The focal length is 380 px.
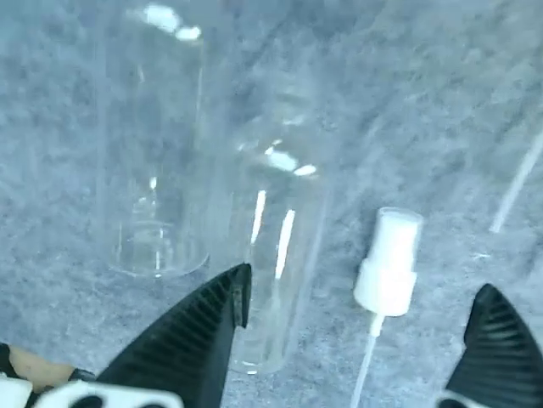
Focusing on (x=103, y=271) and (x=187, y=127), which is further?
(x=103, y=271)

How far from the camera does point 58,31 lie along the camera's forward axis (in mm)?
140

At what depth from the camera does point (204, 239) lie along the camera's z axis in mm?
168

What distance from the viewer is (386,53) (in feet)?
0.459

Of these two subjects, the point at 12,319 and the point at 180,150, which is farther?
the point at 12,319

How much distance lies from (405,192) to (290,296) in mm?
70

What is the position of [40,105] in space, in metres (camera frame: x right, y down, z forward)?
(-0.094, -0.039, 0.149)

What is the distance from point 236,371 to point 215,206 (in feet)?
0.299

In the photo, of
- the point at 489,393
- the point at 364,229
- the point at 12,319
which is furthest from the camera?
the point at 12,319

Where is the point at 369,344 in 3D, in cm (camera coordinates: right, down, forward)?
(4.3, 6.8, 18.7)

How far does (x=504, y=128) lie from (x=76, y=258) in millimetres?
188

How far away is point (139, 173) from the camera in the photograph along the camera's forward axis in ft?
0.517

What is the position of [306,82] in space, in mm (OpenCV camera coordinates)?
(10, -46, 144)

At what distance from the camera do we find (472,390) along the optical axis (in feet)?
0.255

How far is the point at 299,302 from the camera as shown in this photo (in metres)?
0.179

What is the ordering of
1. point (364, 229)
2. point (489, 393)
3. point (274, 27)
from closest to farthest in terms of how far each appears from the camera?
point (489, 393) → point (274, 27) → point (364, 229)

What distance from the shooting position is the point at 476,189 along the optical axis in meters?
0.157

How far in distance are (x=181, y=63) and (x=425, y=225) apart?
118mm

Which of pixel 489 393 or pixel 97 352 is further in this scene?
pixel 97 352

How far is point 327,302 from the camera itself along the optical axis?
0.586ft

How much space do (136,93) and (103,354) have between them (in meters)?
0.130

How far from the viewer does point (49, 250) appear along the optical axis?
172 mm

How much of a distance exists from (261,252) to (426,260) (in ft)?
0.239
